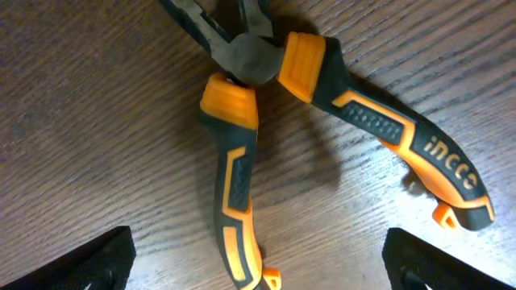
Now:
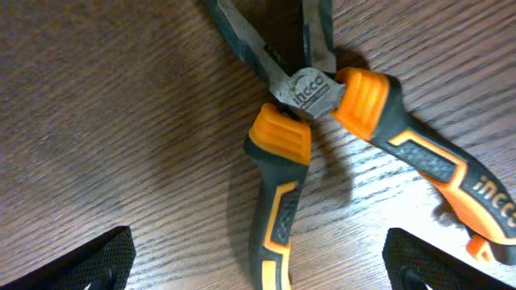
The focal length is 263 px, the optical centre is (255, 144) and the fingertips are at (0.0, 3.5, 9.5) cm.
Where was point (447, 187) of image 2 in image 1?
[399, 149]
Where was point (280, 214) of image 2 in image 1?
[234, 180]
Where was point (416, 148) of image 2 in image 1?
[361, 109]
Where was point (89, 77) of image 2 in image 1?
[54, 56]
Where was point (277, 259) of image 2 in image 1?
[237, 225]
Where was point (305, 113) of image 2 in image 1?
[249, 79]
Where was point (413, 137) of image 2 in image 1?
[355, 97]
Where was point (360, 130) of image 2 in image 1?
[301, 92]
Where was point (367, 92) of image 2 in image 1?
[302, 53]
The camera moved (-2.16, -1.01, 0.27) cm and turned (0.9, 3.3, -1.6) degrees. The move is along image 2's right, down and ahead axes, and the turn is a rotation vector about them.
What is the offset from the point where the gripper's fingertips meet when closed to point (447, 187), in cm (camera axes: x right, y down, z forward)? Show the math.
Same point in image 1: (399, 149)
Lens distortion: small
With the camera's turn undone = (399, 149) rotated by (-0.9, -3.3, 1.6) degrees = (380, 157)
Shift in x = 380 − 447 = -67 px
Pixels from centre = 380 − 255 = 125 px
Depth = (focal length × move right − pixels from centre × move ahead) / shift = (263 × (-2.16) − 125 × 0.27) / (-67) = (-568.08 − 33.75) / (-67) = -601.83 / (-67) = 9.0 cm
Right of the camera = (x − centre x) × depth / focal length = (447 − 255) × 9.0 / 263 = 6.6 cm
Down from the camera = (y − centre y) × depth / focal length = (187 − 144) × 9.0 / 263 = 1.5 cm
From the fingertips = (right, down, depth) − fingertips = (6.6, 1.5, 9.0) − (0.0, 3.5, 9.5) = (6.6, -2.0, -0.5) cm
Would the fingertips close on that exact spot? no
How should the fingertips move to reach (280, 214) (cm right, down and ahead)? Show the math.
Same point in image 1: (234, 180)
Lens distortion: small
With the camera's turn undone = (234, 180) rotated by (-0.9, -3.3, 1.6) degrees = (218, 184)
Shift in x = 218 − 280 = -62 px
Pixels from centre = 218 − 255 = -37 px
Depth = (focal length × move right − pixels from centre × move ahead) / shift = (263 × (-2.16) − (-37) × 0.27) / (-62) = (-568.08 − (-9.99)) / (-62) = -558.09 / (-62) = 9.0 cm
Right of the camera = (x − centre x) × depth / focal length = (280 − 255) × 9.0 / 263 = 0.9 cm
Down from the camera = (y − centre y) × depth / focal length = (214 − 144) × 9.0 / 263 = 2.4 cm
From the fingertips = (right, down, depth) − fingertips = (0.9, 2.4, 9.0) − (0.0, 3.5, 9.5) = (0.9, -1.1, -0.5) cm
Would the fingertips close on that exact spot? maybe
